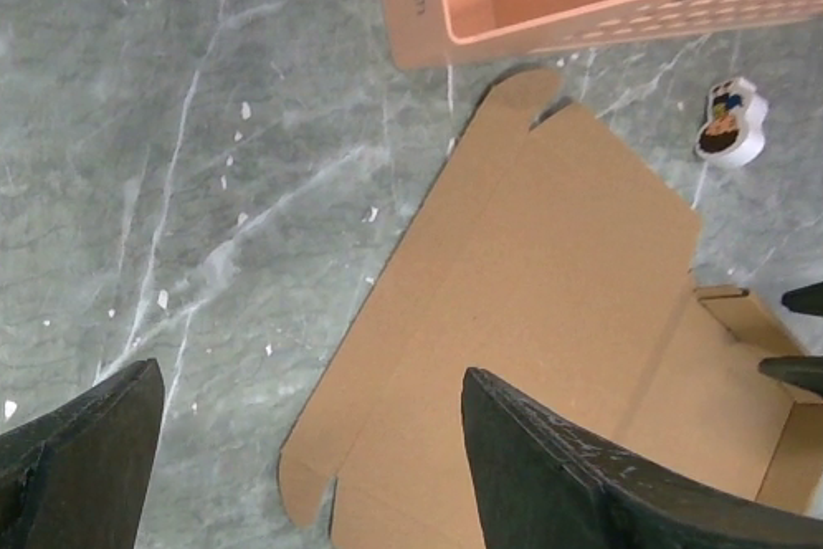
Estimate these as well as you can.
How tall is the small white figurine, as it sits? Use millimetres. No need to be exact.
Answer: 31 mm
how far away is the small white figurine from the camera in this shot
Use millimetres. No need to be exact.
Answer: 354 mm
